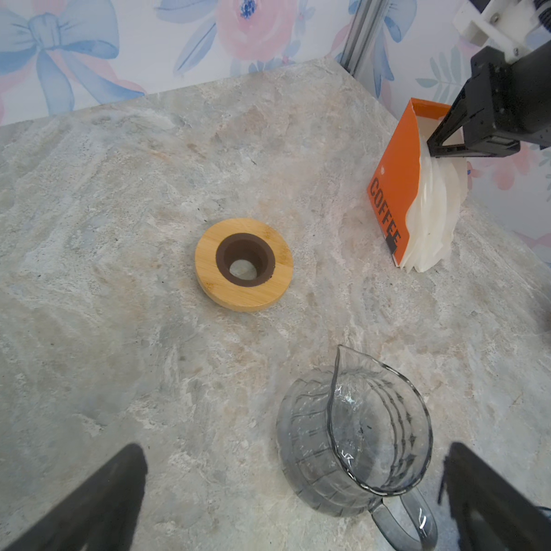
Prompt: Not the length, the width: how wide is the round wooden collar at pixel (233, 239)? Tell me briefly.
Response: About 0.098 meters across.

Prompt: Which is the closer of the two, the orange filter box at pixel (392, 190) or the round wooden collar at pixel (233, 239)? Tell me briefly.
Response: Pretty sure it's the round wooden collar.

